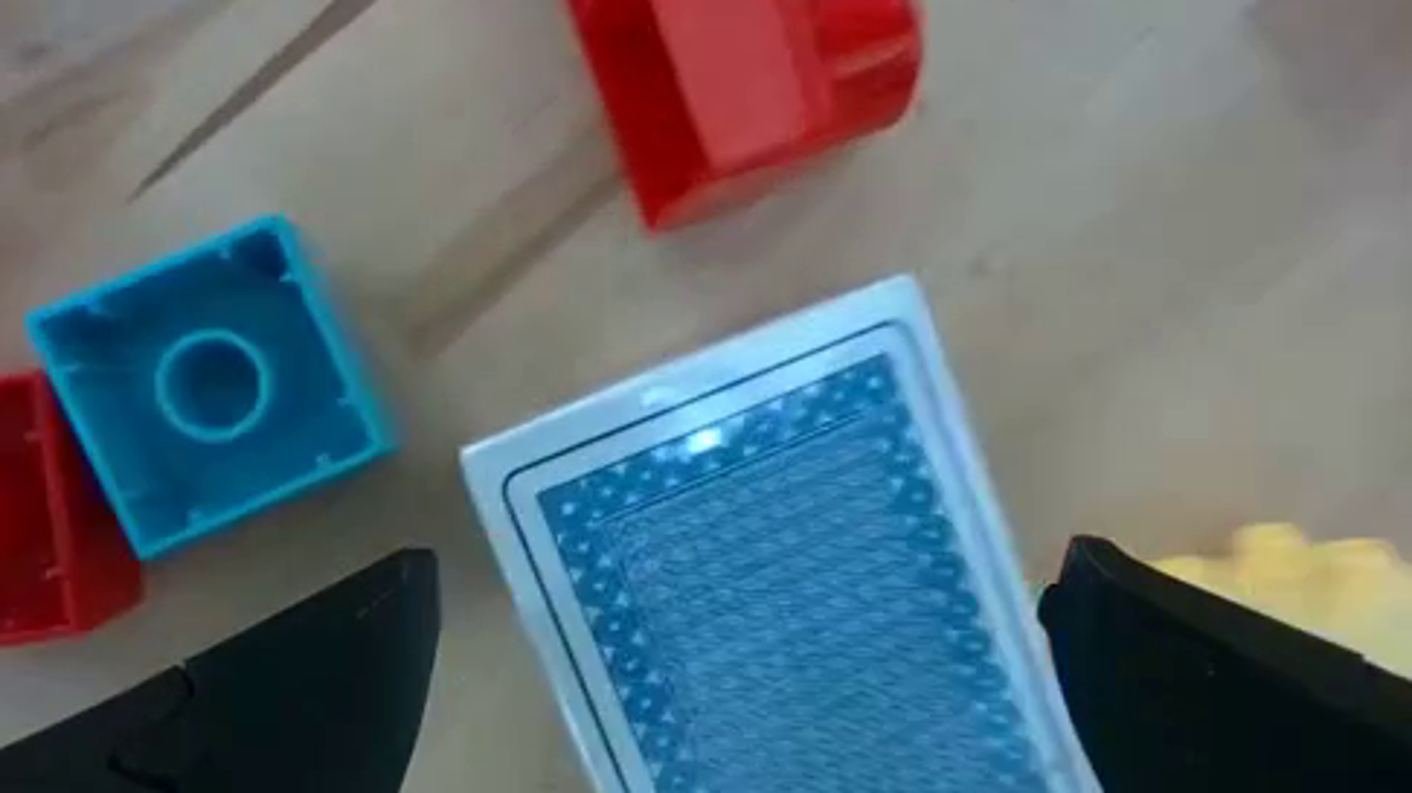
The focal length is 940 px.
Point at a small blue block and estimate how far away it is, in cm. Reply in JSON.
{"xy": [207, 379], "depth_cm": 11.5}
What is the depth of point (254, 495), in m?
0.115
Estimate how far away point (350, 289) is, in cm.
13.5
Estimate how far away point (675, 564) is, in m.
0.124
